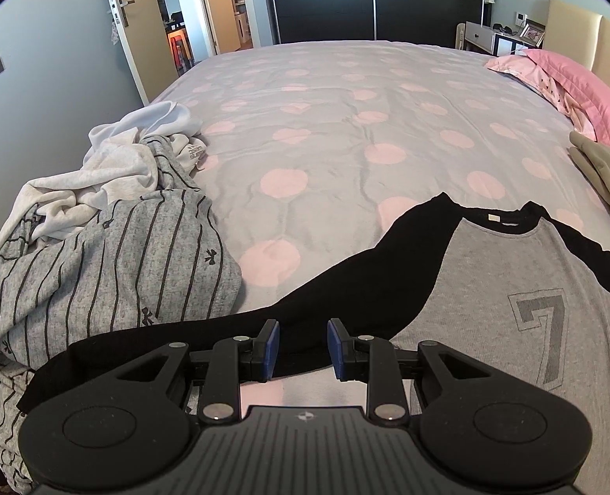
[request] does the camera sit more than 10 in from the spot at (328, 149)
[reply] Yes
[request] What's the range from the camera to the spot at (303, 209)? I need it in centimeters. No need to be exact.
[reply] About 40 cm from the camera.
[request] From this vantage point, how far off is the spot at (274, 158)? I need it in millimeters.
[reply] About 482 mm.
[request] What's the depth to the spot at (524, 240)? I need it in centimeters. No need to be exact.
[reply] Somewhere near 32 cm.
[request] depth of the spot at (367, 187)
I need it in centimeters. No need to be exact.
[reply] I'd estimate 41 cm.
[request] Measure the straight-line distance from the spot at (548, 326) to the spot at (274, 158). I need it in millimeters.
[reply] Close to 475 mm.
